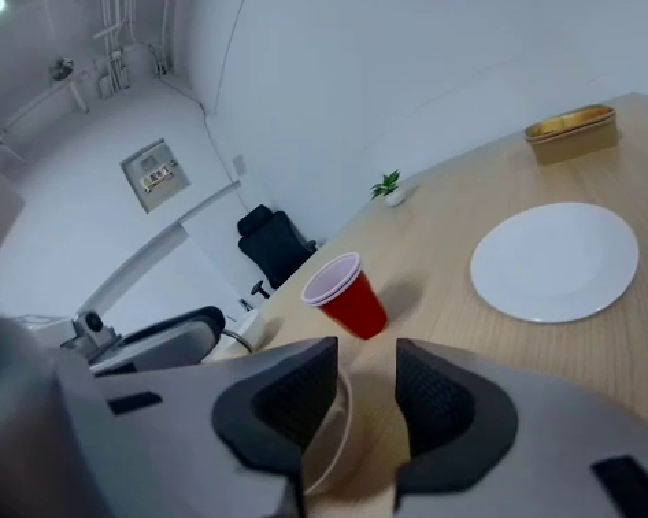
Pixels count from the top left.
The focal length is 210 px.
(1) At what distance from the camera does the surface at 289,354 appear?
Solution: 8.8 centimeters.
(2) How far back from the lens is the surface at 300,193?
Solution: 155.2 centimeters.
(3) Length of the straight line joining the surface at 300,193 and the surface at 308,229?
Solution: 37.3 centimeters.
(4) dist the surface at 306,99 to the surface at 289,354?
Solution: 121.0 centimeters.
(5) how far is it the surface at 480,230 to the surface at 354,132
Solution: 86.4 centimeters.
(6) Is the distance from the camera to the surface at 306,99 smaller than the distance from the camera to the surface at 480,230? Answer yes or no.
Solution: No.
